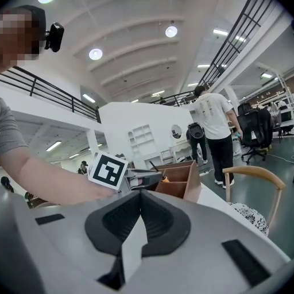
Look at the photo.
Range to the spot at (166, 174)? From the viewpoint of this photo, the spot at (166, 174) is 0.30 m away.
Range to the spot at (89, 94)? From the viewpoint of this photo, the spot at (89, 94) is 4.62 m away.
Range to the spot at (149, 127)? From the viewpoint of this photo, the spot at (149, 127) is 3.41 m away.
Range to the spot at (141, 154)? From the viewpoint of this photo, the spot at (141, 154) is 3.44 m away.
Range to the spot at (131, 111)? From the viewpoint of this photo, the spot at (131, 111) is 3.50 m away.
